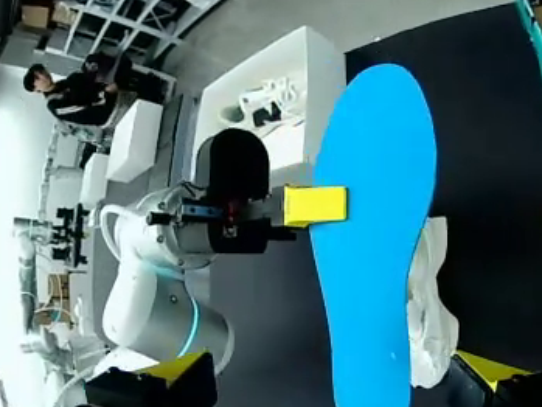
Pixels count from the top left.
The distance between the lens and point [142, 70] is 336.9 cm.
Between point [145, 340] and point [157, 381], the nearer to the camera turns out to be point [157, 381].
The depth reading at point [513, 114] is 40.4 cm.
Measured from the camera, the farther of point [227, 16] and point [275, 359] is point [227, 16].
